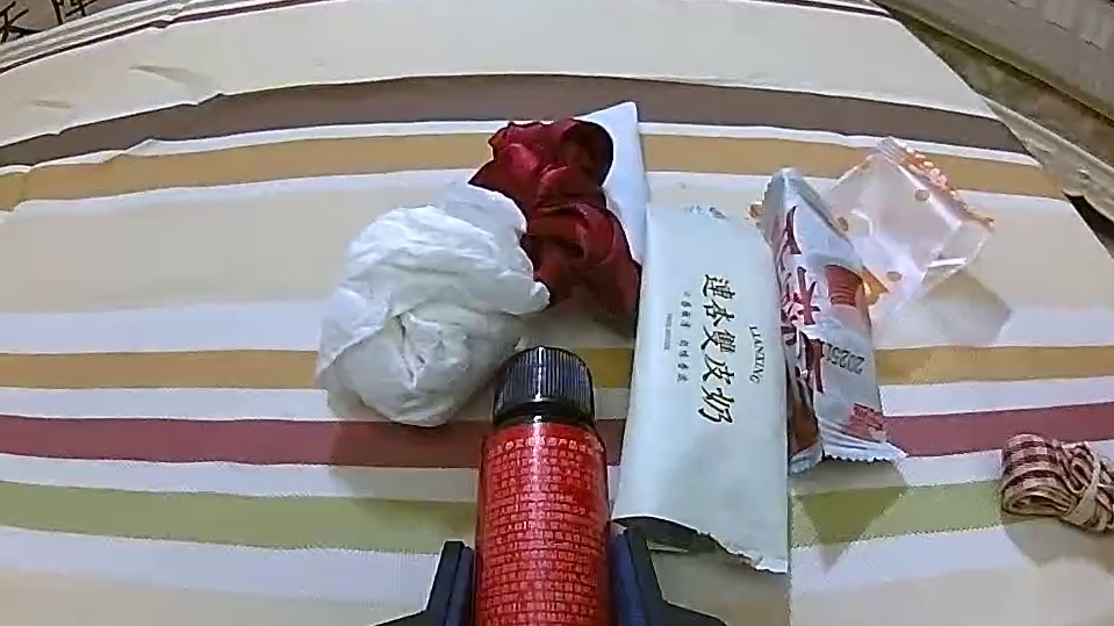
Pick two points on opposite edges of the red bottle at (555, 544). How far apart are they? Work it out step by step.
Physical size ~ 2.1 cm
Endpoints: (478, 544), (606, 544)
Apparent size = 606 - 478 = 128 px
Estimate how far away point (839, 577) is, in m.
0.128
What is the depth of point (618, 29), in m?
0.289
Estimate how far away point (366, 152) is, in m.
0.220
